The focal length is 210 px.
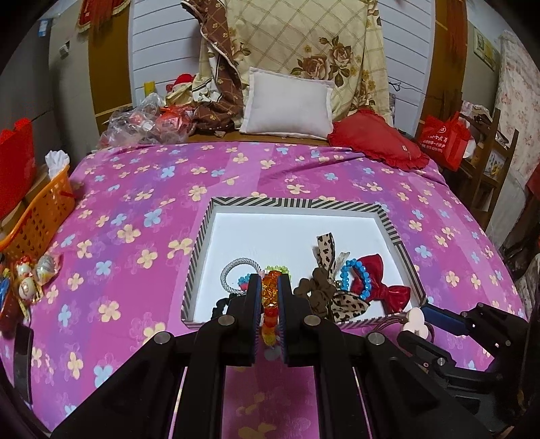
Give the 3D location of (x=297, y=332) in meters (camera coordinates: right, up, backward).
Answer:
(0.011, -0.044, -0.078)

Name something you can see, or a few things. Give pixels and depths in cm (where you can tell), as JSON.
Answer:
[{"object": "multicoloured bead bracelet", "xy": [269, 304]}, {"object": "white pillow", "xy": [287, 104], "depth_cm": 78.9}, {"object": "orange basket", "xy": [37, 216]}, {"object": "striped-rim white tray", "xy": [392, 223]}]

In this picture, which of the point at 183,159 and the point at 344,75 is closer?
the point at 183,159

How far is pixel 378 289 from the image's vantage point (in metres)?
0.25

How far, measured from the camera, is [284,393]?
0.570ft

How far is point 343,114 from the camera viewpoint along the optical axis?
2.855ft

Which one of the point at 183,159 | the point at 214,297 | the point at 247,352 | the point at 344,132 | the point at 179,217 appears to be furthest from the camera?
the point at 344,132

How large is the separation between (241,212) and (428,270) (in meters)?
0.38

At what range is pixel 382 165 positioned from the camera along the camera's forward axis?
610mm

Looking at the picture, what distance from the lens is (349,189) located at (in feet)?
1.56

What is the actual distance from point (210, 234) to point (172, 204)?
0.391 ft

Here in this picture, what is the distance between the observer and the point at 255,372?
192 millimetres

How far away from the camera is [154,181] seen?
1.513ft

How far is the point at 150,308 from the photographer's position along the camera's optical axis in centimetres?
23.5

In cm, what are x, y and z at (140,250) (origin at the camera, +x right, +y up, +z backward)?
(-22.3, -4.0, -30.4)

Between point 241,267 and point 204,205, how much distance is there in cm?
16.2

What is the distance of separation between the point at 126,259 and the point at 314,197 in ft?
1.28

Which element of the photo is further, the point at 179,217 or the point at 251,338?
the point at 179,217
